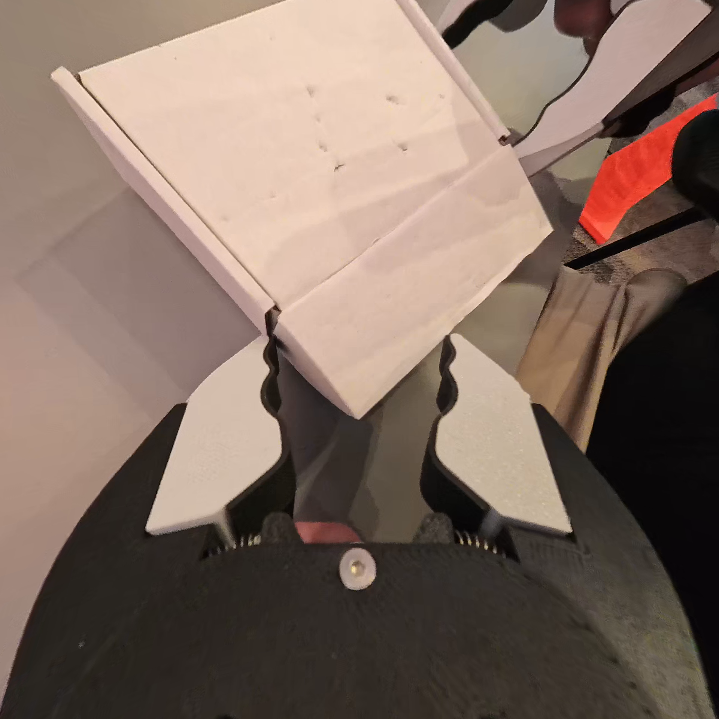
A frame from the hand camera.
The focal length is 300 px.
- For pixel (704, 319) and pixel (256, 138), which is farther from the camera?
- Pixel (704, 319) lies farther out.
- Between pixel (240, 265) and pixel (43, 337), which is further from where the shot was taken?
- Pixel (43, 337) is more distant.
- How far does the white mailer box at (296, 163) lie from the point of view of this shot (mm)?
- Depth: 118 mm.
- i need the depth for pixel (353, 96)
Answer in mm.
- 129 mm, roughly.
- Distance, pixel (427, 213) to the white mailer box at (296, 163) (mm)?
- Somewhere around 58 mm.
